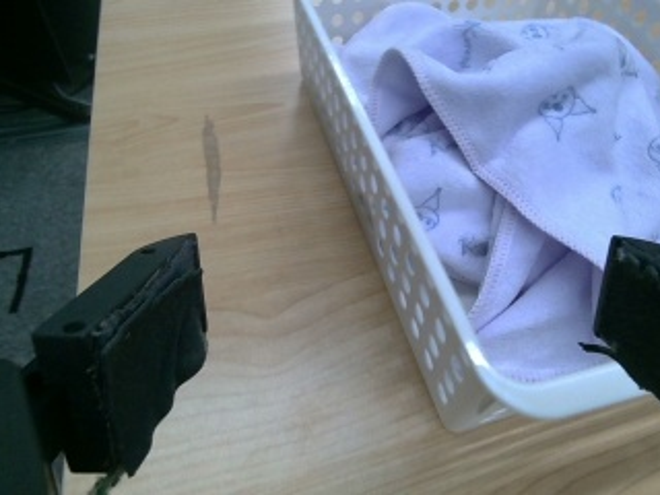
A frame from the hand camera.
<question>From where this photo was taken, how far away is the spot at column 238, row 285? Reply in plain English.</question>
<answer>Around 237 mm.</answer>
<question>Tell me which of the spot at column 549, row 300 and the spot at column 137, row 95 sits nearer to the lens. Reply in plain English.</question>
<answer>Going with the spot at column 549, row 300.</answer>
<question>Tell me the distance from the camera to the spot at column 432, row 139. Reply in plain English.</question>
<answer>Estimated at 217 mm.</answer>
<question>At what distance from the camera does the spot at column 611, row 316 appear? Reply in plain English.</question>
<answer>Somewhere near 85 mm.</answer>
<question>depth from camera for the spot at column 95, row 114
Reply in plain English.</question>
<answer>Its depth is about 314 mm.</answer>
